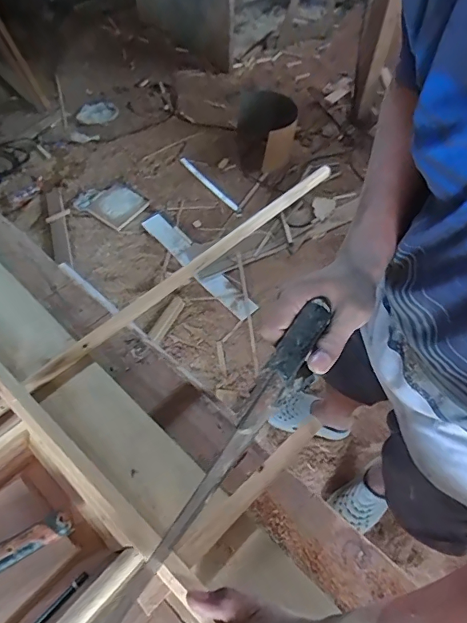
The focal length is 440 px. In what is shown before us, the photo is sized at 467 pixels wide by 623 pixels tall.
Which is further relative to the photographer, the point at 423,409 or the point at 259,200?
the point at 259,200

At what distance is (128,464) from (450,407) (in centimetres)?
37.5

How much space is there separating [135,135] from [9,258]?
1633 millimetres

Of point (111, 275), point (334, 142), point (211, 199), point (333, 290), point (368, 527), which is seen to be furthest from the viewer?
point (334, 142)

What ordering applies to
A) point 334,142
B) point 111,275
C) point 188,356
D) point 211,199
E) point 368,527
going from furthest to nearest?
1. point 334,142
2. point 211,199
3. point 111,275
4. point 188,356
5. point 368,527

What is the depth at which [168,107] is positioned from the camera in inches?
92.84

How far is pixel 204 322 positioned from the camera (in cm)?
164.4

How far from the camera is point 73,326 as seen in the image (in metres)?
0.694

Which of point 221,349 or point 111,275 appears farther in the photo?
point 111,275

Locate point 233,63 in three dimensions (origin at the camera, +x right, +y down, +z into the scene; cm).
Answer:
(-0.2, -147.6, 261.1)

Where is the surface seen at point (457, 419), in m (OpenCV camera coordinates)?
(0.259, 0.125, 0.508)

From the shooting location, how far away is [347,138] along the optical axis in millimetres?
2285

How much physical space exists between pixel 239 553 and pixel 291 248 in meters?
1.499

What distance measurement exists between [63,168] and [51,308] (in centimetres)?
168.3

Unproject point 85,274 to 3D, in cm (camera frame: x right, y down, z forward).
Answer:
(-59.1, -14.7, 175.7)

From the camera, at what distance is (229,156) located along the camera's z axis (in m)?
2.105

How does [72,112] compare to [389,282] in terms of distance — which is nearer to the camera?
[389,282]

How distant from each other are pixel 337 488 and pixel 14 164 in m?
2.097

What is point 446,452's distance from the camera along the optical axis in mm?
560

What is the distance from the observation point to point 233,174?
80.54 inches

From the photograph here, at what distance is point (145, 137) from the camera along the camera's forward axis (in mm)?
2201

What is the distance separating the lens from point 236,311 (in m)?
1.655

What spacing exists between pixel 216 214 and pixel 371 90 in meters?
1.165
